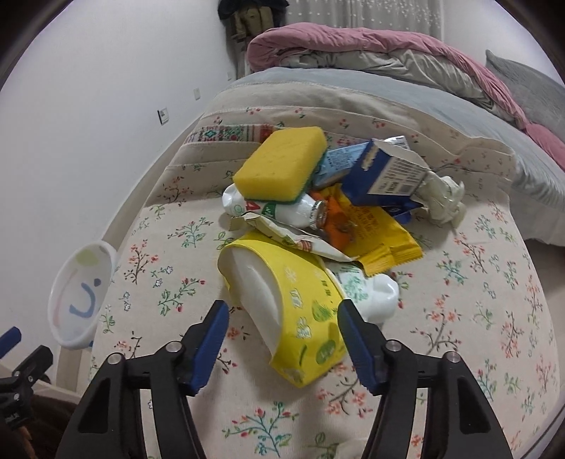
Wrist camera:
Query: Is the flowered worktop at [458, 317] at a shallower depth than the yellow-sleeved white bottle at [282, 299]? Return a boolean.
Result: false
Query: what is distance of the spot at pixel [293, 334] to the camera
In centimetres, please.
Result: 10
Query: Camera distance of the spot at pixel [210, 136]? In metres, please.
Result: 0.23
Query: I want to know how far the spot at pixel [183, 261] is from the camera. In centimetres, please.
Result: 22
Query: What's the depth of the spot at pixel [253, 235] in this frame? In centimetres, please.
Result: 15
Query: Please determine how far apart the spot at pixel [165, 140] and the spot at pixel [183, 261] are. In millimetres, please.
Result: 1096
